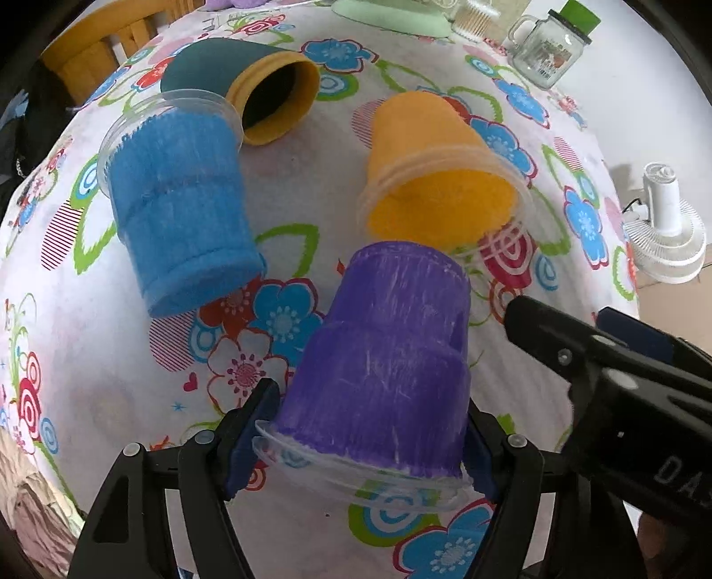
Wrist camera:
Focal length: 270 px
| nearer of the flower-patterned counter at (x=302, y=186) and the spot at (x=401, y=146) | the spot at (x=401, y=146) |
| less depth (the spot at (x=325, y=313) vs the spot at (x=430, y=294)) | the spot at (x=430, y=294) |
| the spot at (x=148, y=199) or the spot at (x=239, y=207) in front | the spot at (x=148, y=199) |
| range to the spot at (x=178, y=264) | 0.072 m |
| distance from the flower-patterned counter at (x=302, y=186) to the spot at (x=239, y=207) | 0.061 m |
